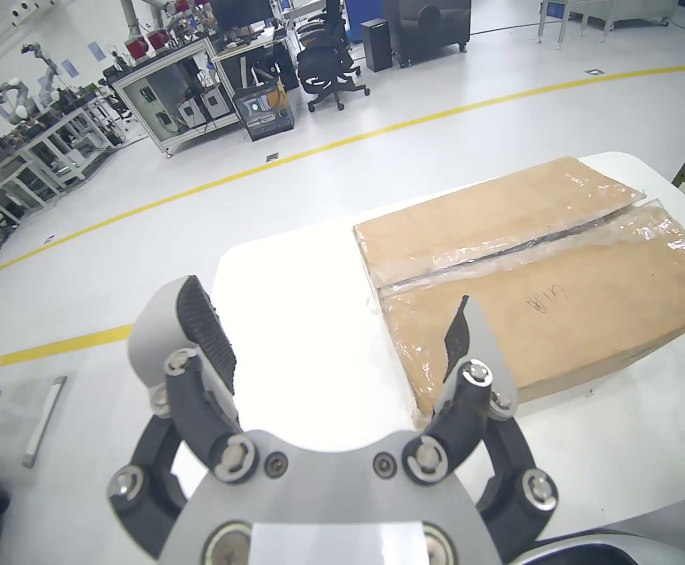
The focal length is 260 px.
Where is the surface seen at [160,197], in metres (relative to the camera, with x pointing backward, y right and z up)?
(-2.409, -1.685, 0.845)

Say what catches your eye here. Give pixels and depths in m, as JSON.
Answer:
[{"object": "box", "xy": [514, 300], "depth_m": 0.229}]

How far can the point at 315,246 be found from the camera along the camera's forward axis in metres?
0.584

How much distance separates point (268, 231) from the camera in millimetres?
1652

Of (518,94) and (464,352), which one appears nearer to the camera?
(464,352)

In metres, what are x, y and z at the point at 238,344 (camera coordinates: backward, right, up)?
(-0.479, -0.181, -0.112)

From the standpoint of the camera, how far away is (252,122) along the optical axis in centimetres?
247.2

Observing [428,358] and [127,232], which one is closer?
[428,358]

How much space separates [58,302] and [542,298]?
2.841 metres

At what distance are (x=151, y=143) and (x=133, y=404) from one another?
399.9 centimetres

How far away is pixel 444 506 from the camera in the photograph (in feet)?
0.170

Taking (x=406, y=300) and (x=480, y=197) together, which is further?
(x=480, y=197)

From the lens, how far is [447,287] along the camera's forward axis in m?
0.254

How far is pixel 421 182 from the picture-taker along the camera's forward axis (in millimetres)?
1552

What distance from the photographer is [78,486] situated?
3.211 ft

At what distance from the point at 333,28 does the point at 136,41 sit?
208.6 centimetres

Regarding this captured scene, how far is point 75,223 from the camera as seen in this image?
2677mm

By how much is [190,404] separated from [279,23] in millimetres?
4250
